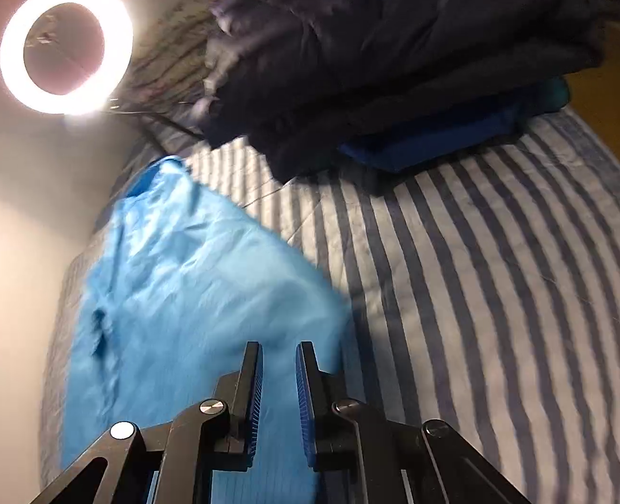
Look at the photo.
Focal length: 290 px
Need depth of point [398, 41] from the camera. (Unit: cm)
It's 13.5cm away.
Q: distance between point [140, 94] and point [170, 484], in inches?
About 49.4in apart.
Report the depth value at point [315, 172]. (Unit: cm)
Its depth is about 28.6cm.
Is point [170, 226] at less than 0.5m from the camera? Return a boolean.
True
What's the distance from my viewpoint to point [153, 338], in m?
0.281m.
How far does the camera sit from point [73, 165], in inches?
I'd estimate 26.8in.
